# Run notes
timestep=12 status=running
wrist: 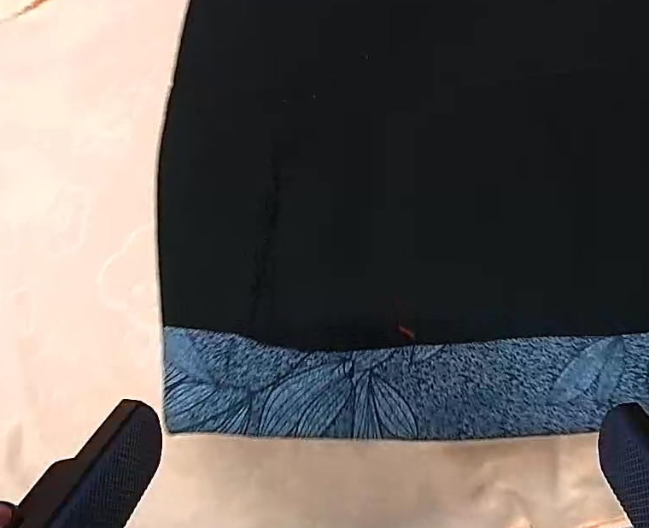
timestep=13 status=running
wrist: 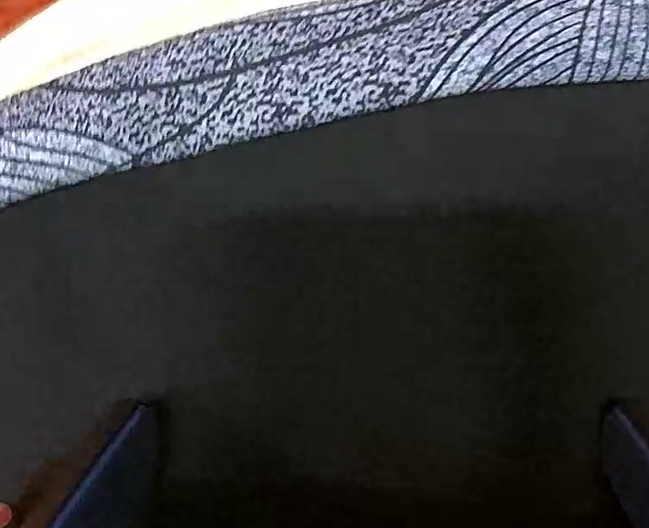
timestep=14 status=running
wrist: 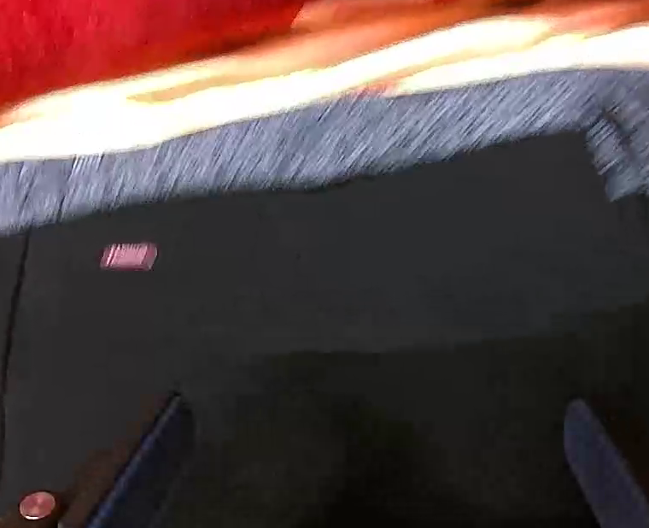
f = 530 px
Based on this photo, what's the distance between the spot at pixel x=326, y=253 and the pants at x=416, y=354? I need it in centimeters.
Around 4.9 centimetres
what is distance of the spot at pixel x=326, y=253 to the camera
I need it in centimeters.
Around 19.0 centimetres
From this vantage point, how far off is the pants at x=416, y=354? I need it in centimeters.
Around 16.8 centimetres
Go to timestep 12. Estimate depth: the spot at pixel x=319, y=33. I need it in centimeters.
Around 29.5 centimetres
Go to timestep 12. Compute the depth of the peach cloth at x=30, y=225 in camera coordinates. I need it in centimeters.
Around 32.0 centimetres
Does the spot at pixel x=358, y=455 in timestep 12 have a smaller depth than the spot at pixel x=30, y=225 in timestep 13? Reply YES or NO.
NO
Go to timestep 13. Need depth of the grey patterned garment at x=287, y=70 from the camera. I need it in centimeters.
Around 12.0 centimetres
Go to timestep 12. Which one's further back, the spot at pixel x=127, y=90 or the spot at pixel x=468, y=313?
The spot at pixel x=127, y=90
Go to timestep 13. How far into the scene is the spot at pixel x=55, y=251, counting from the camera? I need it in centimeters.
Around 12.8 centimetres
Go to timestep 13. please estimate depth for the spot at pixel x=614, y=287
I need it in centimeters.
Around 11.1 centimetres
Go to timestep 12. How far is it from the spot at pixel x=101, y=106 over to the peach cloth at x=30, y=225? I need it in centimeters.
Around 9.4 centimetres
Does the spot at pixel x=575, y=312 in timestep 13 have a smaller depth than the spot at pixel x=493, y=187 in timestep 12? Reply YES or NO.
YES
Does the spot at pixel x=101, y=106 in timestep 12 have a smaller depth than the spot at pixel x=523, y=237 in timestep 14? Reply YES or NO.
NO
